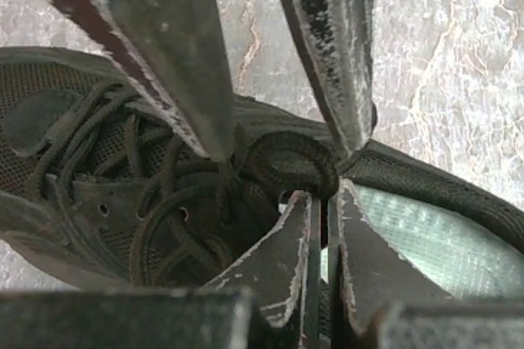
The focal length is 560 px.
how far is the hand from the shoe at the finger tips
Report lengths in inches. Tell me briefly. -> Around 4.0in, I'd say.
